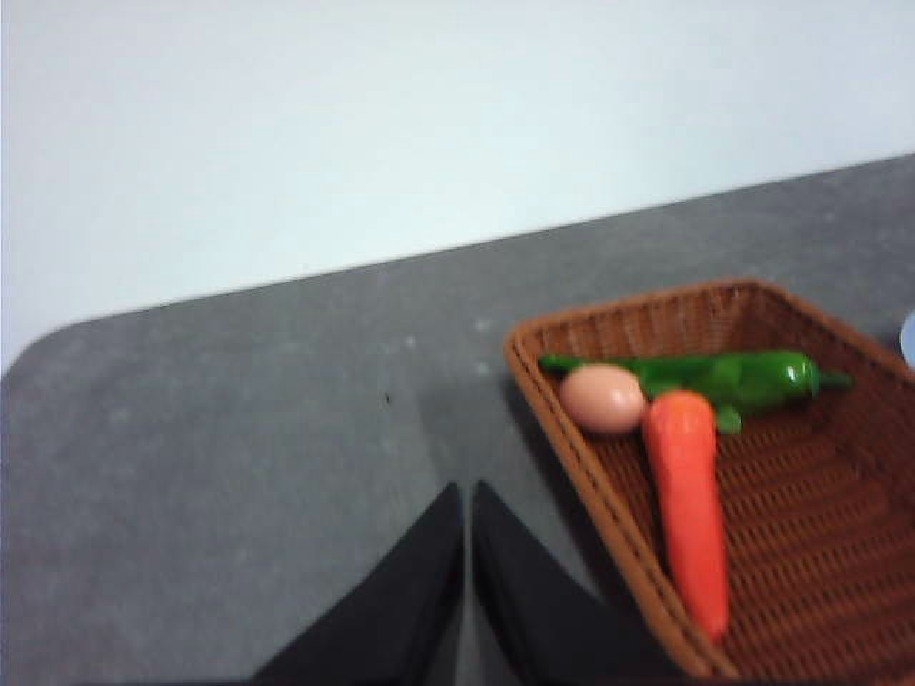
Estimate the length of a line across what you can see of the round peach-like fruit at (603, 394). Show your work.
Physical span ~ 4.4 cm
Opposite edges: (603, 363), (603, 433)
Span in pixels = 433 - 363 = 70 px
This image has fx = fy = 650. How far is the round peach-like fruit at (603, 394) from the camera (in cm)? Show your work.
Depth = focal length * physical span / span in pixels = 650 * 4.4 / 70 = 40.9 cm
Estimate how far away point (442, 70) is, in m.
0.692
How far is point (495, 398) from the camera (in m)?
0.501
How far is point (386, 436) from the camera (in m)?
0.477
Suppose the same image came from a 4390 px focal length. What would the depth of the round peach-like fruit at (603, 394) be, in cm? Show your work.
Depth = focal length * physical span / span in pixels = 4390 * 4.4 / 70 = 275.9 cm
